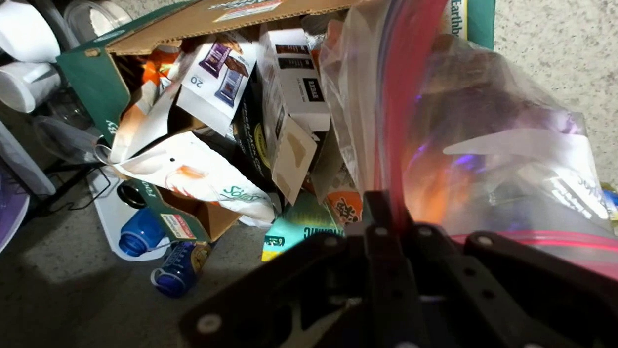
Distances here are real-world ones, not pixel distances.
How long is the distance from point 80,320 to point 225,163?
757mm

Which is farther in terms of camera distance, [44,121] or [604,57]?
[44,121]

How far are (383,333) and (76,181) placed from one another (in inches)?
39.33

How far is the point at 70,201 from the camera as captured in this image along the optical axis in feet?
3.178

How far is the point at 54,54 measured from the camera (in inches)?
31.70

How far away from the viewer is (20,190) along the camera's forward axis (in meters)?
0.724

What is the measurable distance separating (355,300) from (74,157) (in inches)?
40.90

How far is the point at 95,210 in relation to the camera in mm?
1073

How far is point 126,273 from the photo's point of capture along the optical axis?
1.065 meters

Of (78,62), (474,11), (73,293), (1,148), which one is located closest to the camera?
(474,11)

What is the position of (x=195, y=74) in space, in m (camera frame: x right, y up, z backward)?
(-0.167, 0.146, -0.536)

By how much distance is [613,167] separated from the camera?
70.9 cm

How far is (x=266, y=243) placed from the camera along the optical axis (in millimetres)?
679

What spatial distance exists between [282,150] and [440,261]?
1.202 feet

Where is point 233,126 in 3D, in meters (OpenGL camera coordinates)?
(-0.126, 0.080, -0.607)

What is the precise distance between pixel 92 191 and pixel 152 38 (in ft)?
2.311

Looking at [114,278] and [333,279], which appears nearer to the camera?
[333,279]

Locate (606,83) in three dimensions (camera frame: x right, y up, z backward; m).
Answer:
(0.515, 0.157, -0.620)

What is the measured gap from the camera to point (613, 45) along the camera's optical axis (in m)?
0.586

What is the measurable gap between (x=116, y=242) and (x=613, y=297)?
1218 mm

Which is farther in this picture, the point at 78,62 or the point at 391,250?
the point at 78,62

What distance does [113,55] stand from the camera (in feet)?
1.749

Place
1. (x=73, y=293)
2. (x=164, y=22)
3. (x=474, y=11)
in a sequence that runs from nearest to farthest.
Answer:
(x=474, y=11) < (x=164, y=22) < (x=73, y=293)
